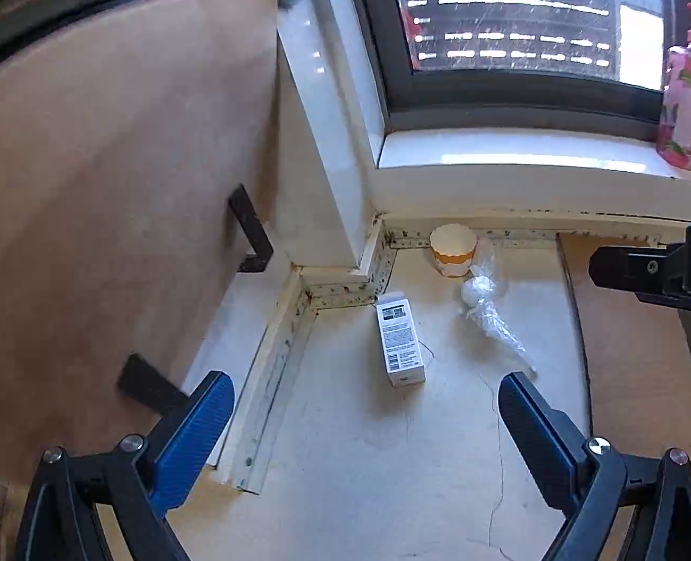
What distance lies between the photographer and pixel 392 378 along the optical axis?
0.309 m

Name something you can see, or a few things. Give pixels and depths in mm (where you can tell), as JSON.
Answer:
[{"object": "small white box", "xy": [400, 341], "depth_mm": 321}, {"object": "crumpled clear plastic bag", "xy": [489, 310]}, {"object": "cream counter", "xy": [391, 482], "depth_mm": 261}, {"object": "wooden cutting board", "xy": [98, 222], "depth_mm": 105}, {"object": "orange-and-white paper cup", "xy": [453, 249], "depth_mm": 373}]

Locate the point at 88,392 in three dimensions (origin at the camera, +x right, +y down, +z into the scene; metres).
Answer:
(-0.119, 0.050, 0.110)

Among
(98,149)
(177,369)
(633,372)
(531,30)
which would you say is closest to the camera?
(98,149)

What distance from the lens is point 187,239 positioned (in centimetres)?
18.1

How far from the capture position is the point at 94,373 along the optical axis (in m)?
0.114

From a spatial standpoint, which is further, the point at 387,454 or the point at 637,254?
the point at 387,454

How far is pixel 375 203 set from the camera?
1.459 feet

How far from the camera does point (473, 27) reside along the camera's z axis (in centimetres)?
35.2

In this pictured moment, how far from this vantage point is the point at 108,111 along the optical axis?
0.294 feet

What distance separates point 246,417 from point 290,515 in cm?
11.0

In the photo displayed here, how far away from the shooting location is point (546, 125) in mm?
386

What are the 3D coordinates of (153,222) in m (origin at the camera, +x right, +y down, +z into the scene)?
(-0.097, -0.030, 0.144)

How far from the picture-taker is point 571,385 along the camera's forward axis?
266 millimetres

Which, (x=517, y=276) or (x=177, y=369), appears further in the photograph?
(x=517, y=276)

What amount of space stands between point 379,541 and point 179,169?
0.322 metres

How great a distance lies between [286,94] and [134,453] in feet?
0.889

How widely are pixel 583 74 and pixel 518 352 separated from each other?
45.1 cm
